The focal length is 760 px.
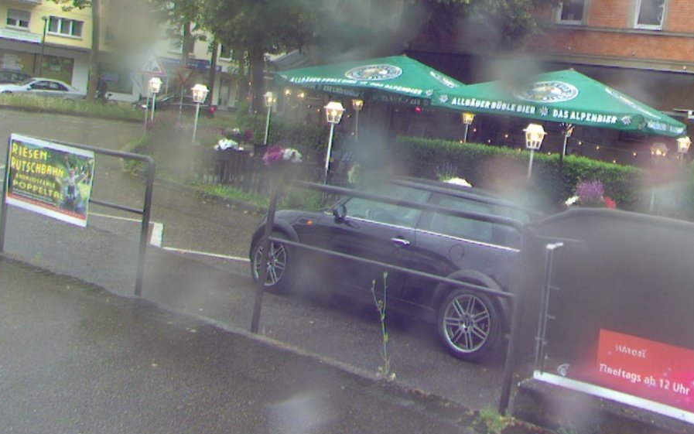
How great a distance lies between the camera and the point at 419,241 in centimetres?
701

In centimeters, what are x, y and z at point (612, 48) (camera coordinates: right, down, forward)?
(897, -547, 2459)

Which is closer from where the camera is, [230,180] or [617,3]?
[230,180]

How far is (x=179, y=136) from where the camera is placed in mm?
18390

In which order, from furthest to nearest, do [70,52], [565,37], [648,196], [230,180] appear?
1. [70,52]
2. [565,37]
3. [230,180]
4. [648,196]

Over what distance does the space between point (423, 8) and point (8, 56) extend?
43930mm

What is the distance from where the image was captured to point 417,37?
2491cm

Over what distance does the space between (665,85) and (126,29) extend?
156 feet

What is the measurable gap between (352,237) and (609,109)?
695 centimetres

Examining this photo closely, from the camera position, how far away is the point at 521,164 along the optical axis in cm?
1929

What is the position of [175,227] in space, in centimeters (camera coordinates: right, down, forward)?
(-256, 12, 1217)

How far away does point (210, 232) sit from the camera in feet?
39.3

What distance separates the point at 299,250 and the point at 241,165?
9.83 metres

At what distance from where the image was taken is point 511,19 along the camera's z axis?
2073cm

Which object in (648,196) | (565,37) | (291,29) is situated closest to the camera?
(648,196)

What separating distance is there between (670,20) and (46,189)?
21761 mm

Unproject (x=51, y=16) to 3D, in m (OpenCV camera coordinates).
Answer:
(-20.99, -13.97, 57.41)

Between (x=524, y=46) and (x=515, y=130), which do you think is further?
(x=515, y=130)

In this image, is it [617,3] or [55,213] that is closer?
[55,213]

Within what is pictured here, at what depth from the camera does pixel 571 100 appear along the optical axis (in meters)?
13.3

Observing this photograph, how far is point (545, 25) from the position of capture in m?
22.7

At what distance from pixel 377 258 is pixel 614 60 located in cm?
2008

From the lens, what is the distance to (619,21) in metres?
24.4
